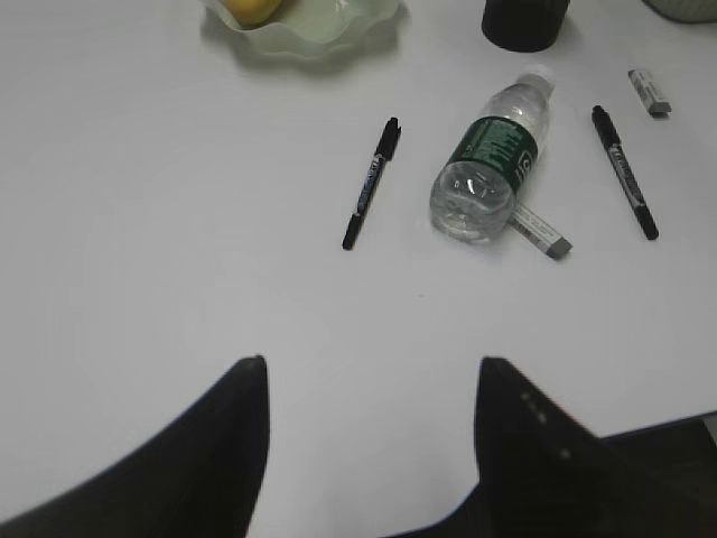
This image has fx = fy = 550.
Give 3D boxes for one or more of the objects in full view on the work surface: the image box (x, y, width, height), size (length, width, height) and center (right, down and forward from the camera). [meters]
- clear plastic bottle: [430, 65, 125, 178]; [0.167, 0.056, 0.058]; [0.116, -0.098, 0.436] m

